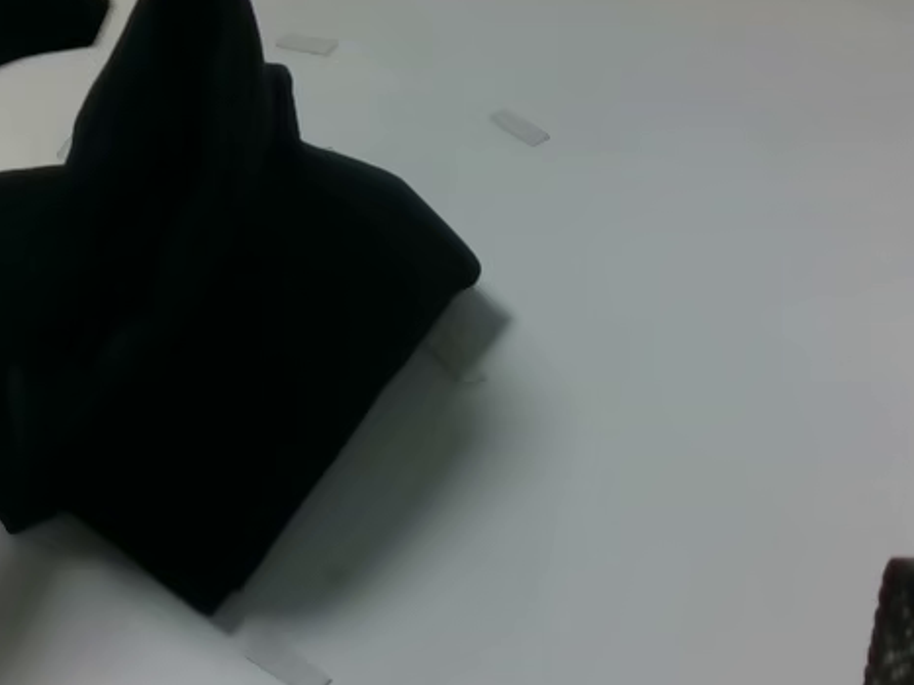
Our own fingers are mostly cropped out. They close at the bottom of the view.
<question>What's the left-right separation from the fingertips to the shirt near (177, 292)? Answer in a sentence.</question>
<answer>To be in line with the shirt near (177, 292), the fingertips should slide 7.7 centimetres to the left.</answer>
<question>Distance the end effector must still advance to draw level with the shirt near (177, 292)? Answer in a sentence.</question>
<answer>Looking down the gripper's axis, the fingertips are behind the shirt near (177, 292) by 33.3 centimetres.</answer>
